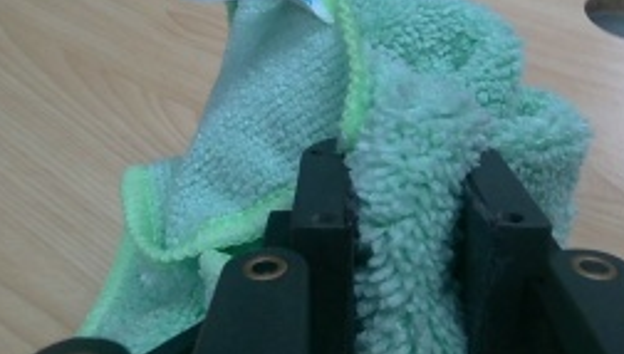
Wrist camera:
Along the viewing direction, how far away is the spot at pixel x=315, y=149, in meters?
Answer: Approximately 0.096 m.
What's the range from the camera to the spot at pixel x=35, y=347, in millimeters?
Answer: The depth is 190 mm.
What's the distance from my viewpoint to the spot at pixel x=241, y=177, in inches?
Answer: The spot at pixel x=241, y=177 sits about 4.4 in away.
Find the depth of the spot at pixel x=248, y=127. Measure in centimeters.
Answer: Approximately 11.0 cm.
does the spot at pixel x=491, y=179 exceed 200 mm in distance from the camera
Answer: no
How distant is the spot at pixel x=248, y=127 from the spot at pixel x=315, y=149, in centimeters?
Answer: ~2.0 cm
